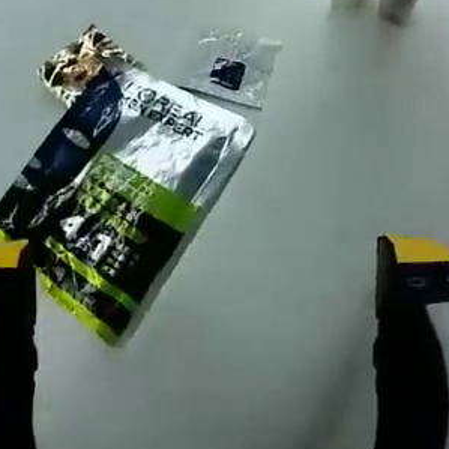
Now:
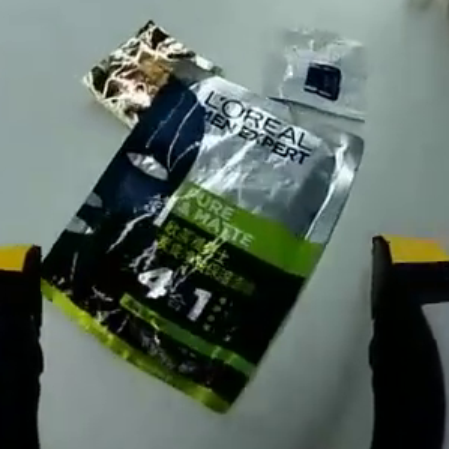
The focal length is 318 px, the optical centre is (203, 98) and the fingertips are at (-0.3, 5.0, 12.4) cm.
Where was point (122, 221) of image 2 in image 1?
[55, 181]
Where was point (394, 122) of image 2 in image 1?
[291, 110]
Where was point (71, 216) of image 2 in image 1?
[17, 175]
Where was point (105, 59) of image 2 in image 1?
[55, 56]
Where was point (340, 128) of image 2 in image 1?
[235, 113]
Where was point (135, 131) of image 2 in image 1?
[70, 111]
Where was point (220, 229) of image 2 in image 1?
[123, 190]
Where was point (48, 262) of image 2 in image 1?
out of view
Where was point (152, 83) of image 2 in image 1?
[87, 74]
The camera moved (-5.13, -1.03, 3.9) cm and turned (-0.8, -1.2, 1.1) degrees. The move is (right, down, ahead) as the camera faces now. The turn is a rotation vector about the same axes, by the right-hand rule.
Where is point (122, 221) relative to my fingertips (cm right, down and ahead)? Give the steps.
In image 1: (55, 181)
Lens distortion: too large to triangulate
Depth by eye ≈ 14.8 cm
Right of the camera ≈ -4.1 cm
Down from the camera ≈ 6.2 cm
From the fingertips = (right, down, depth) - fingertips = (-4.1, 6.2, 14.8) - (-0.3, 5.0, 12.4) = (-3.8, 1.2, 2.4) cm
Between the fingers? no
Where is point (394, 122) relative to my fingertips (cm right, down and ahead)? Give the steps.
In image 1: (291, 110)
Lens distortion: too large to triangulate
Depth by eye ≈ 16.7 cm
Right of the camera ≈ 11.5 cm
Down from the camera ≈ 1.5 cm
From the fingertips = (right, down, depth) - fingertips = (11.5, 1.5, 16.7) - (-0.3, 5.0, 12.4) = (11.8, -3.5, 4.3) cm
Between the fingers? no
